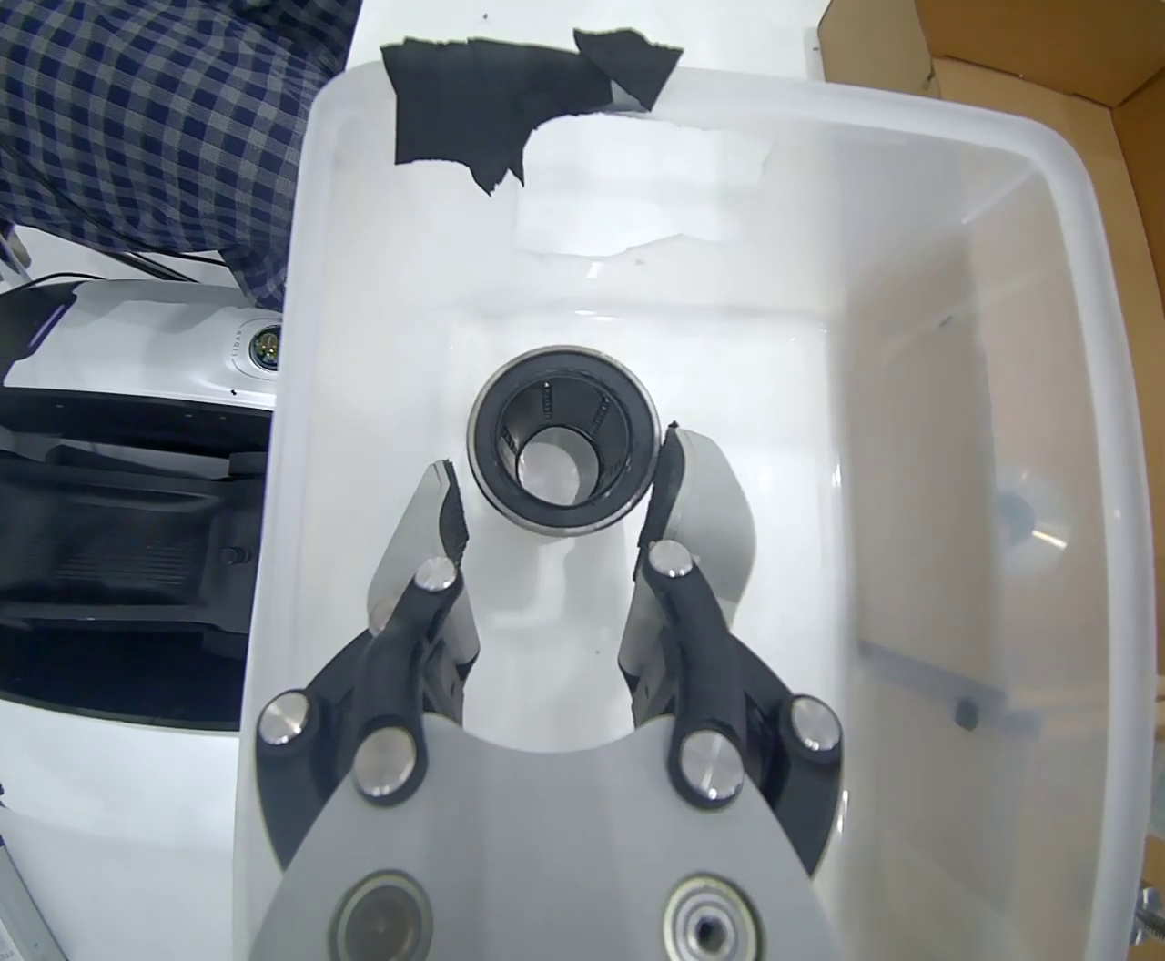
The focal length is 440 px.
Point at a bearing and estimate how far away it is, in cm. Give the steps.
Pixel: (628, 429)
Edge pixels: (466, 441), (659, 441)
Span in pixels = 659 - 466 = 193 px
True span ≈ 4.9 cm
Distance = focal length × true span / span in pixels = 440 × 4.9 / 193 = 11.2 cm
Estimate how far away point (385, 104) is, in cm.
9.9
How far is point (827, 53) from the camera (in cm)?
20.1
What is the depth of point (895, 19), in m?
0.150
